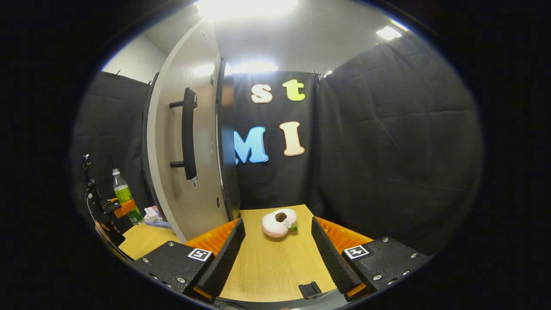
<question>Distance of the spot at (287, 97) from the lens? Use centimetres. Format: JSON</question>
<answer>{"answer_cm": 106.1}</answer>
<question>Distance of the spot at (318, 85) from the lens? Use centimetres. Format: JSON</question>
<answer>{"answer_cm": 103.5}</answer>
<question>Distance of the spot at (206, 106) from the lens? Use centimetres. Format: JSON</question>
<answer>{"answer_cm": 32.2}</answer>
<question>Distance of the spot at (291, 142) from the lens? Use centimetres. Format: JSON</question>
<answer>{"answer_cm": 102.6}</answer>
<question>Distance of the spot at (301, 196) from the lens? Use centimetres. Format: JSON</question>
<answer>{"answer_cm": 101.0}</answer>
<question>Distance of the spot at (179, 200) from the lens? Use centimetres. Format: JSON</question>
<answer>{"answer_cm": 15.1}</answer>
